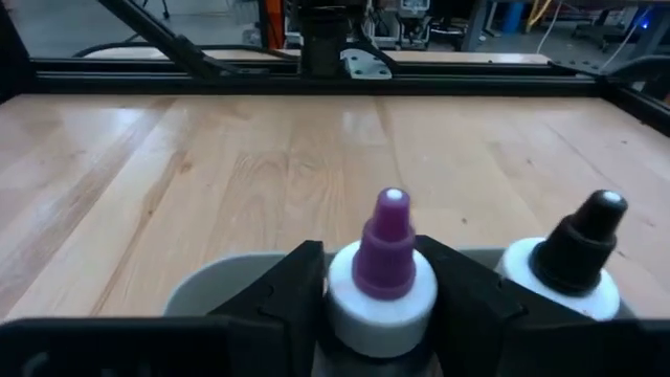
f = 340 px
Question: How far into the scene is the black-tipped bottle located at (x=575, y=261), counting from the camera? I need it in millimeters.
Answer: 74 mm

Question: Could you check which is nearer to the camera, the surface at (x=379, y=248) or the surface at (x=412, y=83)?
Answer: the surface at (x=379, y=248)

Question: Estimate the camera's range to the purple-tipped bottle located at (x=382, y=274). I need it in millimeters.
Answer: 78 mm

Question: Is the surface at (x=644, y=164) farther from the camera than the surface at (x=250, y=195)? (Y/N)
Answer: Y

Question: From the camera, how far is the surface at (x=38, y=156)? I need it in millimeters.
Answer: 296 mm

